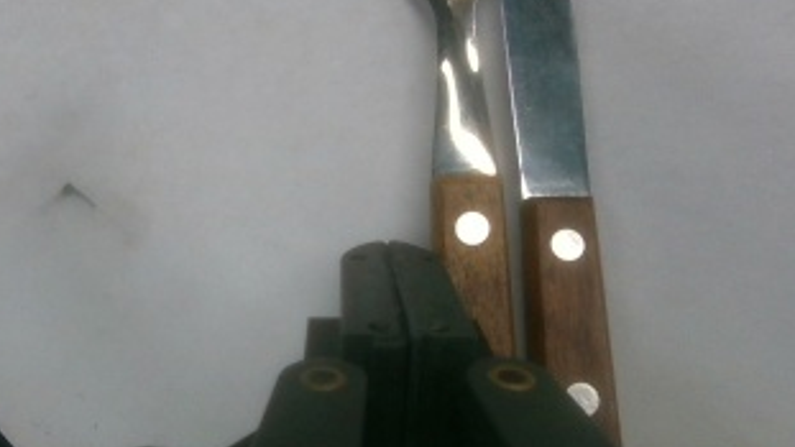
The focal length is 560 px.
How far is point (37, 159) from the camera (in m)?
0.129
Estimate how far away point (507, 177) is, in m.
0.116
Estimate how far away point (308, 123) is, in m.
0.123
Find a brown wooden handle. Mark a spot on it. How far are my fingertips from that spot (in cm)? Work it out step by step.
Where the fingertips would meet: pixel (380, 280), depth ≈ 11.2 cm
Brown wooden handle: pixel (561, 249), depth ≈ 10.3 cm
Forward = object depth − fingertip depth = 10.3 − 11.2 = -0.9 cm
Right of the fingertips ≈ 3.3 cm
Down from the fingertips ≈ -0.6 cm
Total distance = √(forward² + right² + down²) = √((-0.9)² + 3.3² + (-0.6)²) = 3.5 cm
